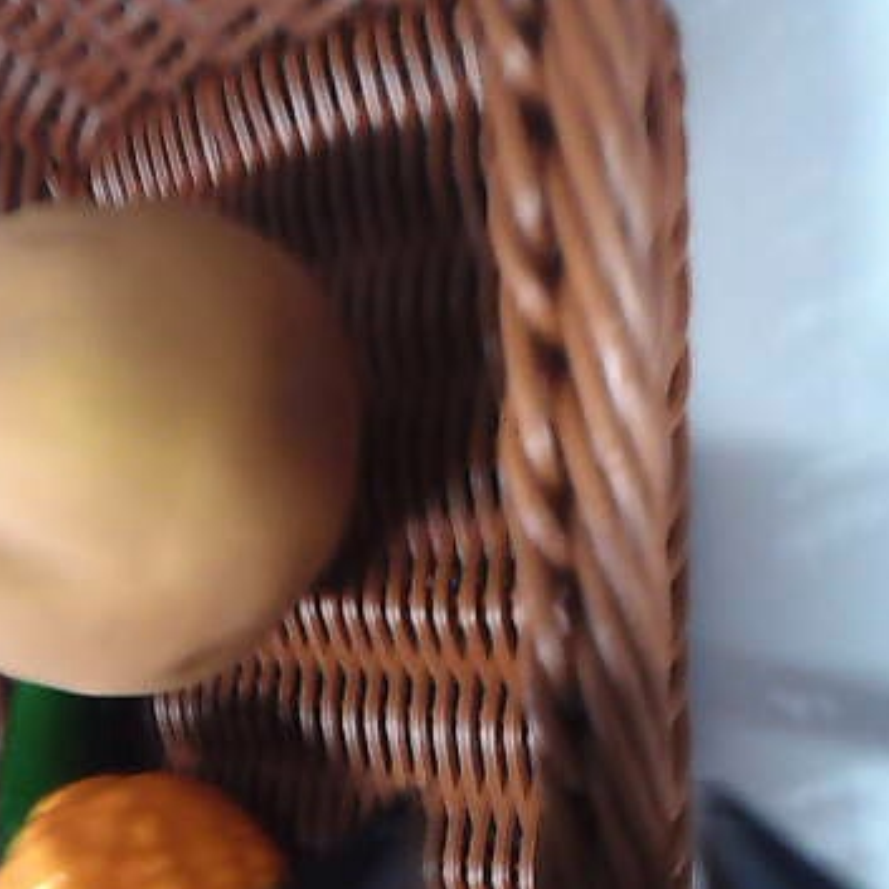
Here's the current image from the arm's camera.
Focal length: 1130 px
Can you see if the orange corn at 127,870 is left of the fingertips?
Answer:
Yes
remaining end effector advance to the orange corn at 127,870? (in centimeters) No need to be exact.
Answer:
3 cm
